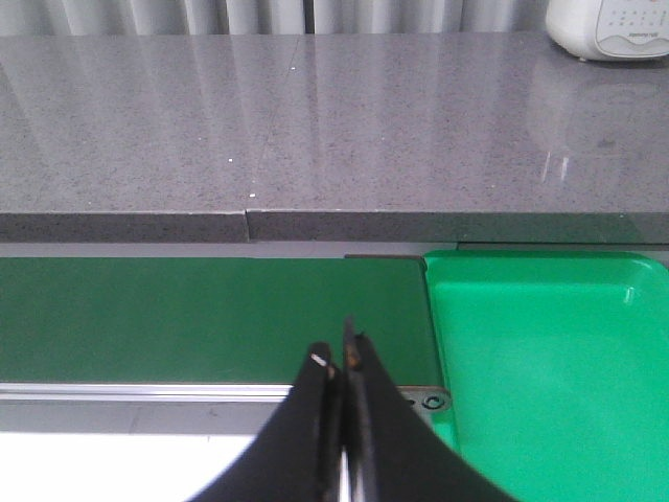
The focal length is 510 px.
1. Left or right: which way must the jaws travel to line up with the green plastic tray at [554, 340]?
right
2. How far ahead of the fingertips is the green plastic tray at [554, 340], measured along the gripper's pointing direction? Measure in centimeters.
34.1cm
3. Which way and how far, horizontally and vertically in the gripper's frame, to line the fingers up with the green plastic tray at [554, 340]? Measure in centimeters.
right by 21.1cm, down by 19.8cm
